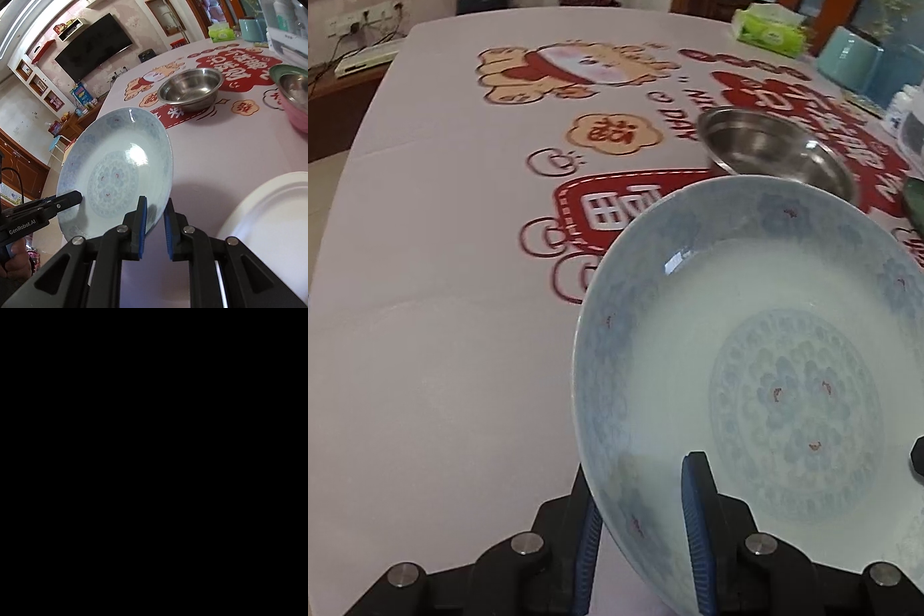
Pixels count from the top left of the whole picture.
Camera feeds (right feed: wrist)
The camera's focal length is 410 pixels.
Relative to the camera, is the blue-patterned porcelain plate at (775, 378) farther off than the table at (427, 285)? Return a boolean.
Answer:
false
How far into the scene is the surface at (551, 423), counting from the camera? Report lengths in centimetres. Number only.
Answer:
20.8
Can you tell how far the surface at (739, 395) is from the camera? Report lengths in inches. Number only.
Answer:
5.5
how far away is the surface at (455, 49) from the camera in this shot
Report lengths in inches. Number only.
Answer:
19.9
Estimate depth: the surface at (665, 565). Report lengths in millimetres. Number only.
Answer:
106
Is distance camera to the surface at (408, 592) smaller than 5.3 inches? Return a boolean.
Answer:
true
